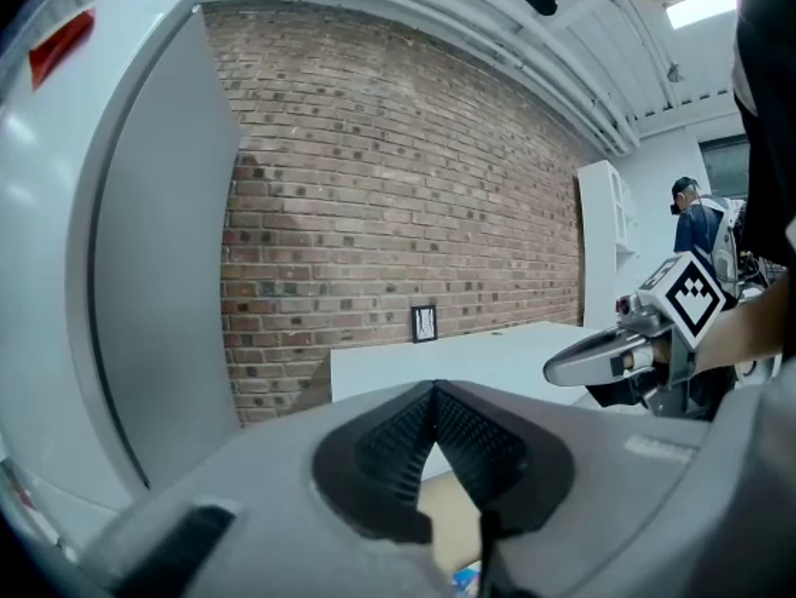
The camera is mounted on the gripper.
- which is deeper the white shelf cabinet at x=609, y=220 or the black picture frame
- The white shelf cabinet
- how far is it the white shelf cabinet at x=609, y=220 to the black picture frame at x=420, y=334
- 1574mm
